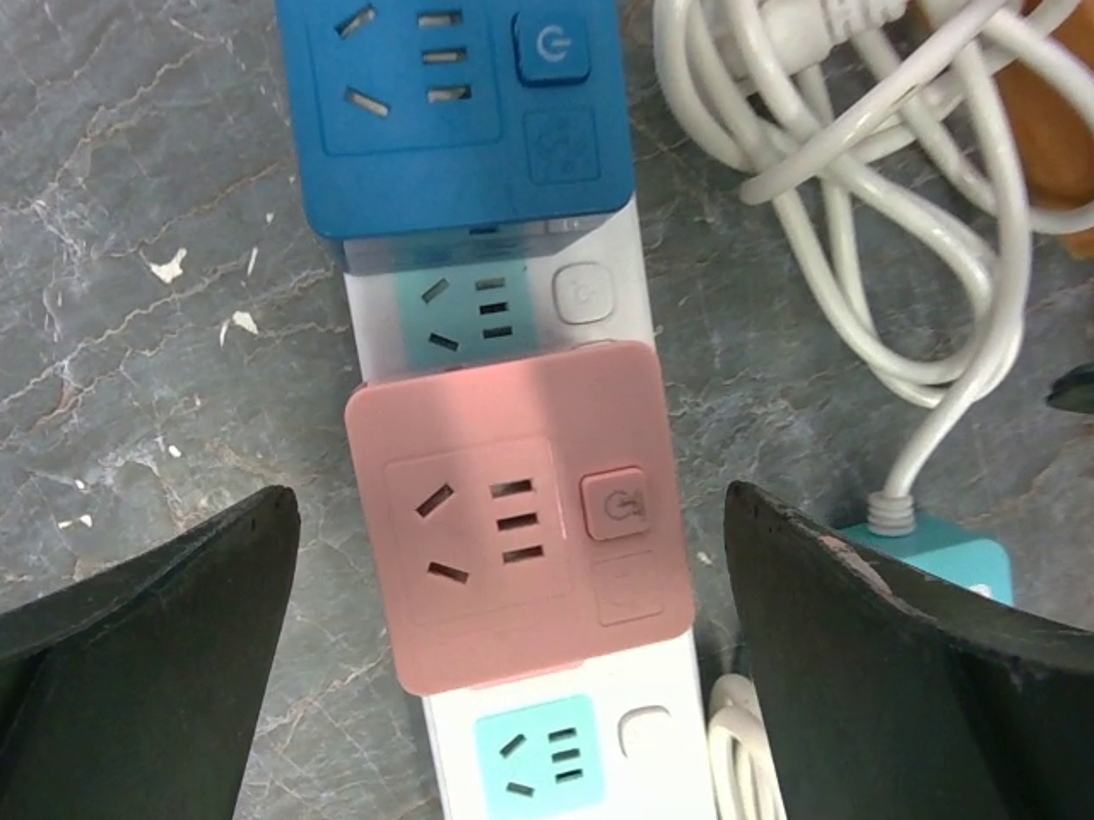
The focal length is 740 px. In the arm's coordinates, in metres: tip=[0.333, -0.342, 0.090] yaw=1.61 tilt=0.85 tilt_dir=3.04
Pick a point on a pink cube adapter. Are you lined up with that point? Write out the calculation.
Pink cube adapter: pixel (508, 590)
Where the gripper would land if lowered straight down: (508, 504)
Error right in the picture ≈ -0.002 m
Error up in the picture ≈ -0.014 m
Picture right, in the arm's axes = (cos(yaw), sin(yaw)) = (cos(1.61), sin(1.61)) = (-0.039, 0.999)
Picture up, in the arm's axes = (-sin(yaw), cos(yaw)) = (-0.999, -0.039)
Move = error right * picture right + error up * picture up = -0.002 * (-0.039, 0.999) + (-0.014) * (-0.999, -0.039) = (0.014, -0.001) m
New position = tip + move = (0.333, -0.342) + (0.014, -0.001) = (0.347, -0.343) m
Length of the move = sqrt(0.014^2 + (-0.001)^2) = 0.014 m
Lined up (within 0.02 m)? 0.014 < 0.02, so yes
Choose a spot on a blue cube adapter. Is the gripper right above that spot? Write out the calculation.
Blue cube adapter: pixel (448, 103)
Where the gripper would land if lowered straight down: (508, 504)
Error right in the picture ≈ -0.012 m
Error up in the picture ≈ 0.074 m
Picture right, in the arm's axes = (cos(yaw), sin(yaw)) = (cos(1.61), sin(1.61)) = (-0.039, 0.999)
Picture up, in the arm's axes = (-sin(yaw), cos(yaw)) = (-0.999, -0.039)
Move = error right * picture right + error up * picture up = -0.012 * (-0.039, 0.999) + 0.074 * (-0.999, -0.039) = (-0.073, -0.015) m
New position = tip + move = (0.333, -0.342) + (-0.073, -0.015) = (0.260, -0.357) m
Length of the move = sqrt((-0.073)^2 + (-0.015)^2) = 0.075 m
Lined up (within 0.02 m)? 0.075 >= 0.02, so no
